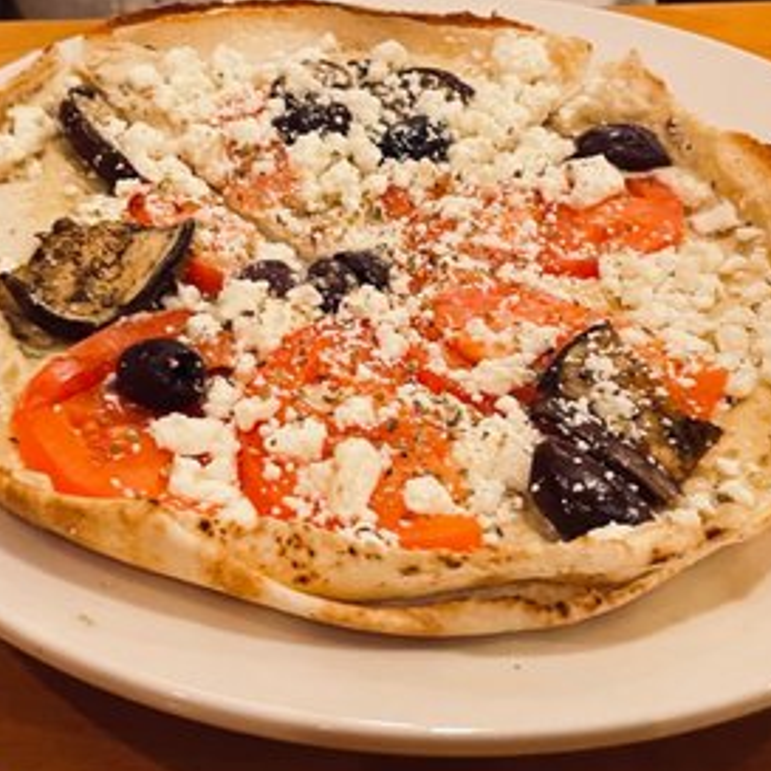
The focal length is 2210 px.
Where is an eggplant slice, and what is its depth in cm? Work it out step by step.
Pixel: (602, 447)
Edge pixels: (602, 323), (614, 521)
Size in the image = √((614 - 602)² + (521 - 323)²) = 198 px
Real size ≈ 4.4 cm
Depth = focal length · real size / size in the image = 2210 · 4.4 / 198 = 49.1 cm
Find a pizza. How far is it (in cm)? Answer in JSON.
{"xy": [354, 314], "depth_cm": 54.9}
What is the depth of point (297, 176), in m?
0.604
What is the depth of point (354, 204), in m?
0.598
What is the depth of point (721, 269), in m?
0.560
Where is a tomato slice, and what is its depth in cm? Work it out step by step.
Pixel: (396, 436)
Edge pixels: (269, 357), (475, 546)
Size in the image = √((475 - 269)² + (546 - 357)²) = 280 px
Real size ≈ 6.5 cm
Depth = focal length · real size / size in the image = 2210 · 6.5 / 280 = 51.3 cm
